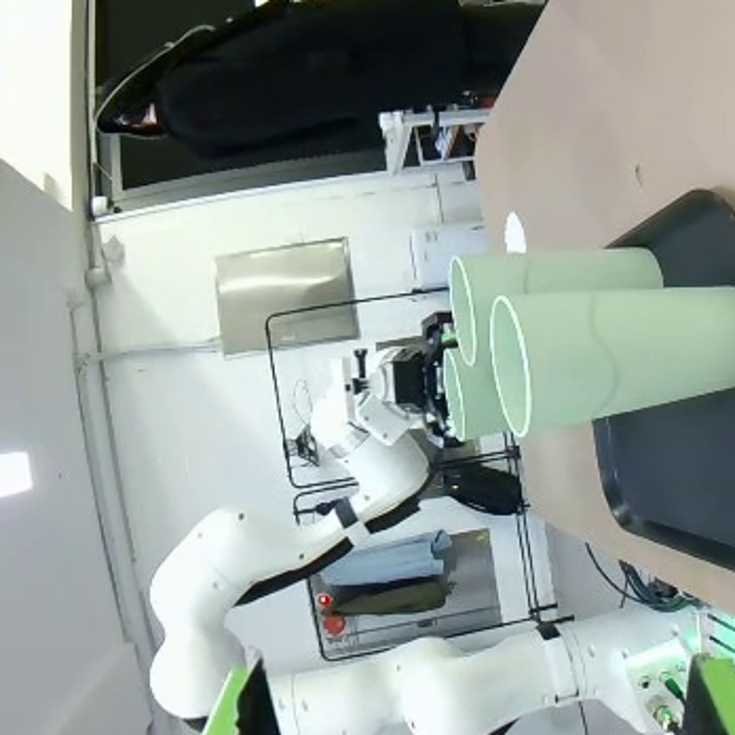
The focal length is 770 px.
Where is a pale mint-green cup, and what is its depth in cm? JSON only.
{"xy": [579, 360], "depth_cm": 42.1}
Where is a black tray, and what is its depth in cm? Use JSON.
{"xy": [693, 467], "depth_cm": 58.3}
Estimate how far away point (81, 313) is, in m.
3.930
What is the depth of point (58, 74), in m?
3.560
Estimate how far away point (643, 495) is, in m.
0.702
